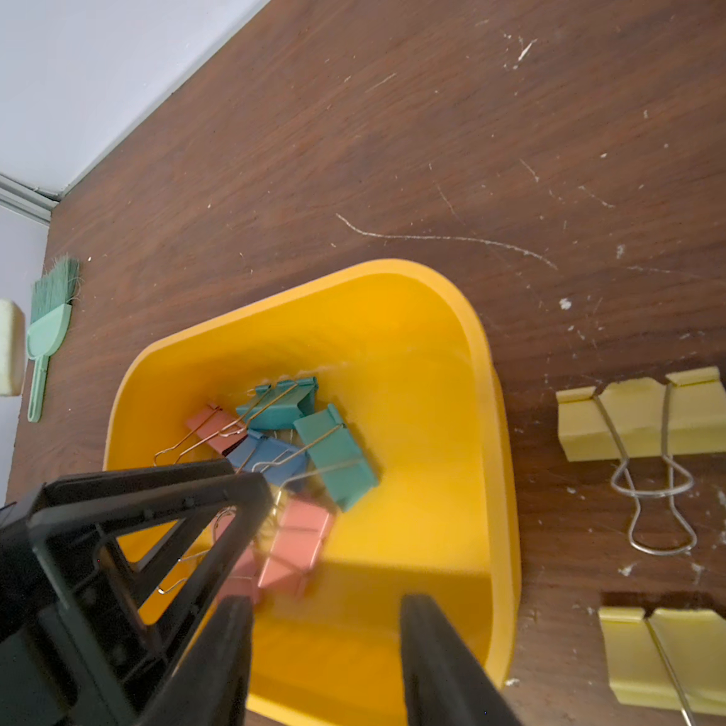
(1) Would a coin placed midway between the yellow clip at (704, 420) and the teal binder clip at (348, 475) be on the right of the teal binder clip at (348, 475) in the photo?
Solution: Yes.
(2) If a lamp at the camera lit two equally pale objects, which would get less light, the yellow clip at (704, 420) or the teal binder clip at (348, 475)?
Solution: The teal binder clip.
(3) Tap the yellow clip at (704, 420) on its side farthest from the teal binder clip at (348, 475). Does it scoot left or right as the camera sees it?
Solution: Left.
